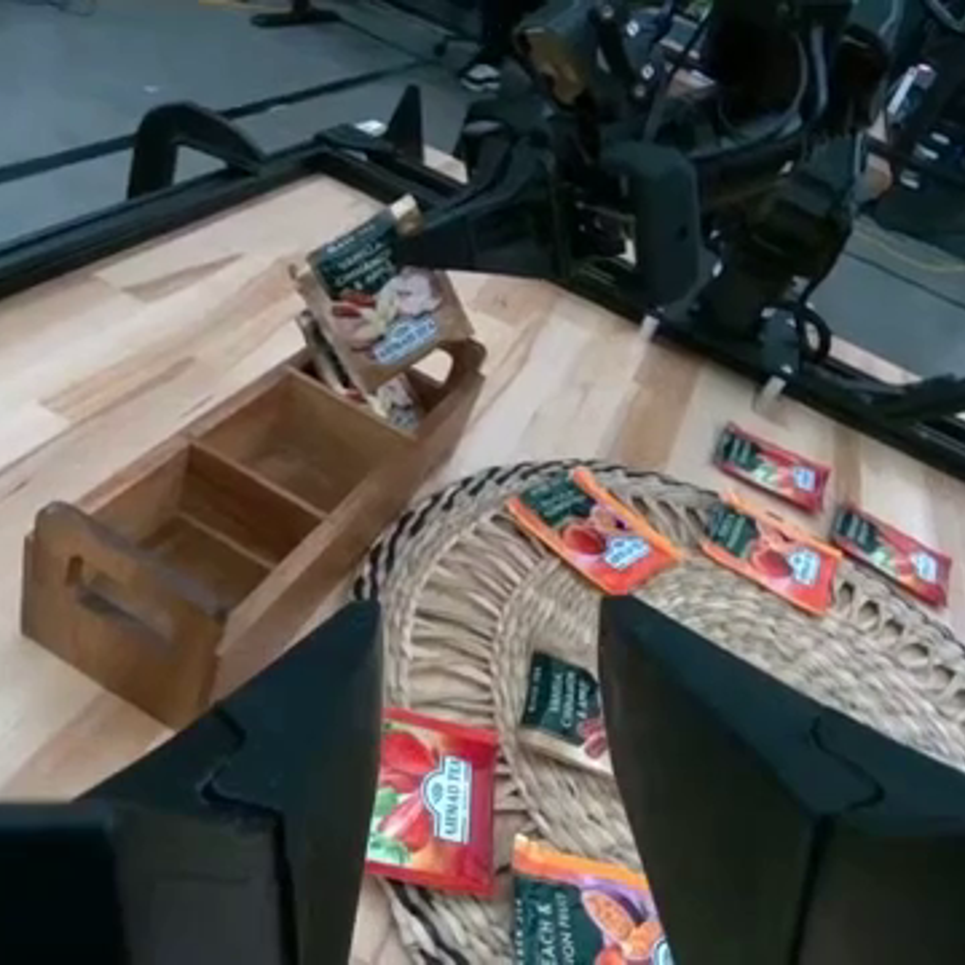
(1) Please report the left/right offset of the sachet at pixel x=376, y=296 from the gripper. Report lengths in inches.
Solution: left by 1.2
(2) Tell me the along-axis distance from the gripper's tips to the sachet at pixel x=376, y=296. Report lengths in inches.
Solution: 12.4
